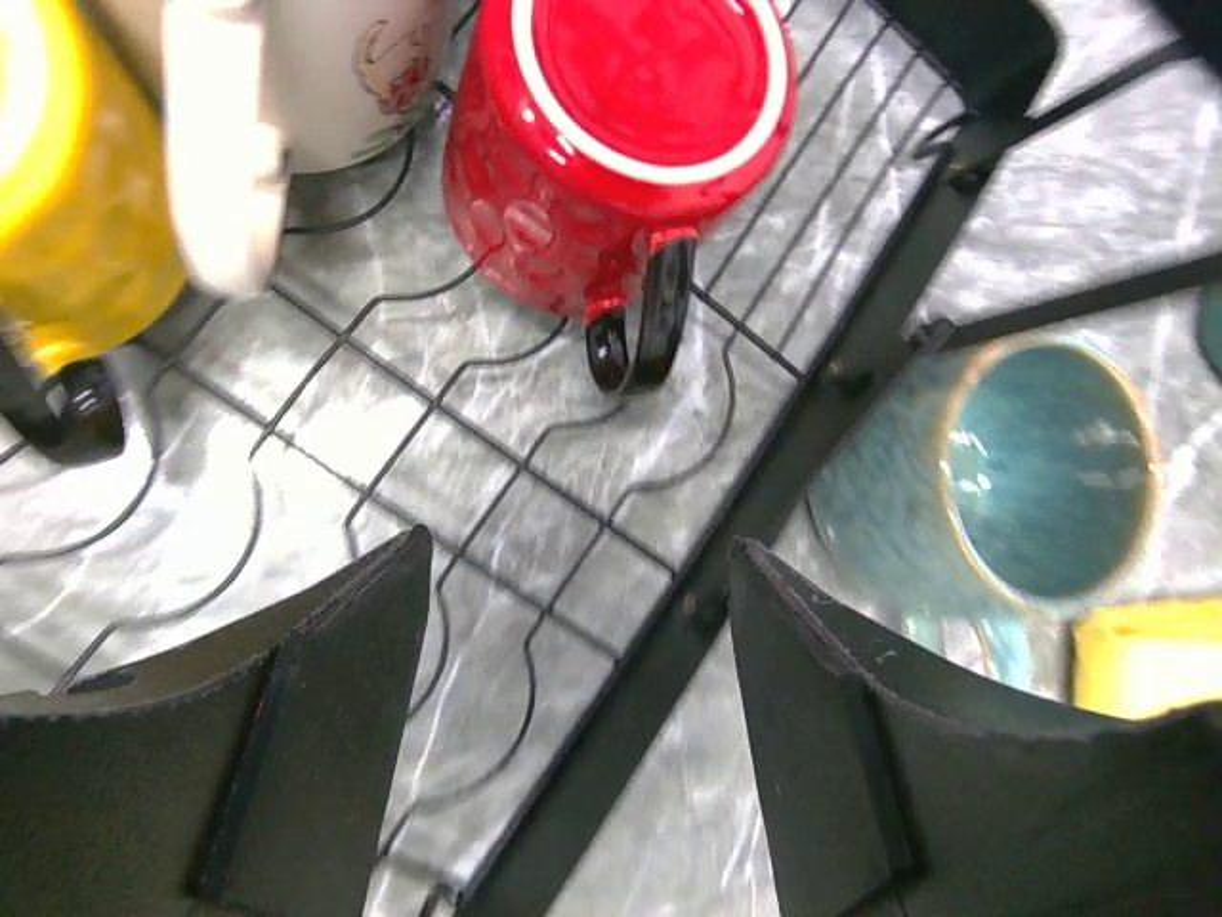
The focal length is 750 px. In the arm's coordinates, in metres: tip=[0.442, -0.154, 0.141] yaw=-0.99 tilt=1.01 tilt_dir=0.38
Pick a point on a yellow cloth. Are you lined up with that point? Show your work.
Yellow cloth: pixel (1148, 658)
Spot straight below the gripper: (491, 545)
Offset right in the image ≈ 0.269 m
Offset up in the image ≈ -0.044 m
Image right, in the arm's axes = (cos(yaw), sin(yaw)) = (cos(-0.99), sin(-0.99)) = (0.549, -0.836)
Image up, in the arm's axes = (-sin(yaw), cos(yaw)) = (0.836, 0.549)
Move = offset right × image right + offset up × image up = 0.269 × (0.549, -0.836) + (-0.044) × (0.836, 0.549) = (0.111, -0.249) m
New position = tip + move = (0.442, -0.154) + (0.111, -0.249) = (0.553, -0.403) m
Length of the move = √(0.111² + (-0.249)²) = 0.273 m
Lined up (within 0.02 m)? 0.273 ≥ 0.02, so no
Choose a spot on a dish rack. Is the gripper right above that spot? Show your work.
Dish rack: pixel (379, 396)
Spot straight below the gripper: (491, 545)
Offset right in the image ≈ -0.038 m
Offset up in the image ≈ 0.049 m
Image right, in the arm's axes = (cos(yaw), sin(yaw)) = (cos(-0.99), sin(-0.99)) = (0.549, -0.836)
Image up, in the arm's axes = (-sin(yaw), cos(yaw)) = (0.836, 0.549)
Move = offset right × image right + offset up × image up = -0.038 × (0.549, -0.836) + 0.049 × (0.836, 0.549) = (0.020, 0.059) m
New position = tip + move = (0.442, -0.154) + (0.020, 0.059) = (0.462, -0.095) m
Length of the move = √(0.020² + 0.059²) = 0.062 m
Lined up (within 0.02 m)? 0.062 ≥ 0.02, so no
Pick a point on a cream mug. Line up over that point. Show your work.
Cream mug: pixel (277, 86)
Spot straight below the gripper: (491, 545)
Offset right in the image ≈ -0.065 m
Offset up in the image ≈ 0.109 m
Image right, in the arm's axes = (cos(yaw), sin(yaw)) = (cos(-0.99), sin(-0.99)) = (0.549, -0.836)
Image up, in the arm's axes = (-sin(yaw), cos(yaw)) = (0.836, 0.549)
Move = offset right × image right + offset up × image up = -0.065 × (0.549, -0.836) + 0.109 × (0.836, 0.549) = (0.055, 0.114) m
New position = tip + move = (0.442, -0.154) + (0.055, 0.114) = (0.497, -0.040) m
Length of the move = √(0.055² + 0.114²) = 0.127 m
Lined up before moving (within 0.02 m)? 0.127 ≥ 0.02, so no
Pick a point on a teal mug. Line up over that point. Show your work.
Teal mug: pixel (990, 497)
Spot straight below the gripper: (491, 545)
Offset right in the image ≈ 0.212 m
Offset up in the image ≈ 0.022 m
Image right, in the arm's axes = (cos(yaw), sin(yaw)) = (cos(-0.99), sin(-0.99)) = (0.549, -0.836)
Image up, in the arm's axes = (-sin(yaw), cos(yaw)) = (0.836, 0.549)
Move = offset right × image right + offset up × image up = 0.212 × (0.549, -0.836) + 0.022 × (0.836, 0.549) = (0.135, -0.165) m
New position = tip + move = (0.442, -0.154) + (0.135, -0.165) = (0.577, -0.319) m
Length of the move = √(0.135² + (-0.165)²) = 0.213 m
Lined up before moving (within 0.02 m)? 0.213 ≥ 0.02, so no
